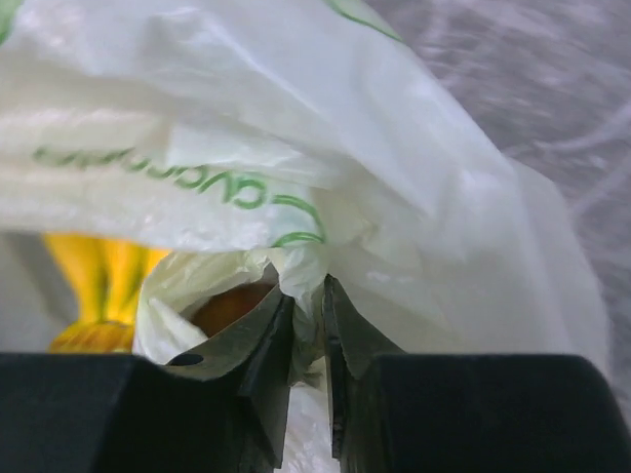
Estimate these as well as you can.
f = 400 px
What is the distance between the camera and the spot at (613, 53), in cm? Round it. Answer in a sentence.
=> In this image, the depth of the spot at (613, 53) is roughly 20 cm.
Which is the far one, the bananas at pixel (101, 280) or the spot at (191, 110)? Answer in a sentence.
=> Out of the bananas at pixel (101, 280) and the spot at (191, 110), the one further from the camera is the bananas at pixel (101, 280).
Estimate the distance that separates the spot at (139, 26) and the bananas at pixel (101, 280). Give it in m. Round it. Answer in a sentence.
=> The segment joining the spot at (139, 26) and the bananas at pixel (101, 280) has a length of 0.14 m.
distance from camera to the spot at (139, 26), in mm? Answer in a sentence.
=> The depth of the spot at (139, 26) is 169 mm.
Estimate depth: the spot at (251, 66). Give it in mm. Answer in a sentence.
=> Measured from the camera, the spot at (251, 66) is 169 mm away.
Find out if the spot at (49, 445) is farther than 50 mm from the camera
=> no
